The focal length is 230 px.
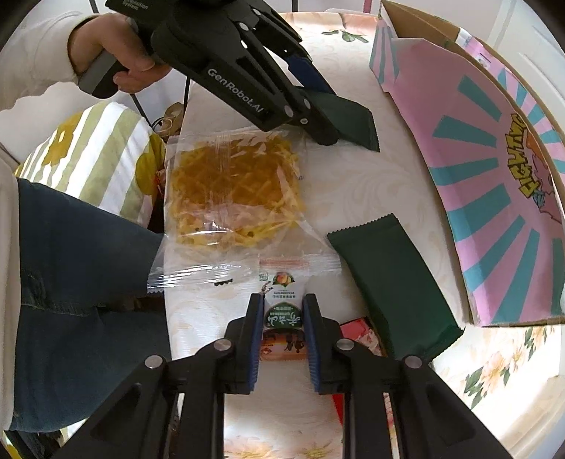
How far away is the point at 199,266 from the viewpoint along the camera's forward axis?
12.8 cm

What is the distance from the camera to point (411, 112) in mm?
158

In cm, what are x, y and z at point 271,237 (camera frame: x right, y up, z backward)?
(-0.6, -0.4, -12.3)

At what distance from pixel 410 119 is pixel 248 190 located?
159mm

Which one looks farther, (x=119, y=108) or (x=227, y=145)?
(x=119, y=108)

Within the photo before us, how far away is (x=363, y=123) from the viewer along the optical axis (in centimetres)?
16.6

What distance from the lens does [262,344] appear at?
4.23 inches

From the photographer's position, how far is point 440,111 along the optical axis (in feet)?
0.400

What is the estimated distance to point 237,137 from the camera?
0.141 metres

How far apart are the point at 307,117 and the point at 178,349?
165mm

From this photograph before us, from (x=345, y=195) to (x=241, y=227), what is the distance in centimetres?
7.5

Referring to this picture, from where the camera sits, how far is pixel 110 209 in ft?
1.728

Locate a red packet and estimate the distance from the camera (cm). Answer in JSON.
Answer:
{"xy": [362, 332], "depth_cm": 10.8}

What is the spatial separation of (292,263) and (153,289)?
0.297 ft

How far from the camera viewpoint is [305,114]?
12.2 cm

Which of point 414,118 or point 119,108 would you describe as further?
point 119,108

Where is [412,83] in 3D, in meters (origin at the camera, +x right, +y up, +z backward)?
(0.111, 0.128, -0.141)

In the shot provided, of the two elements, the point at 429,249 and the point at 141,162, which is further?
the point at 141,162
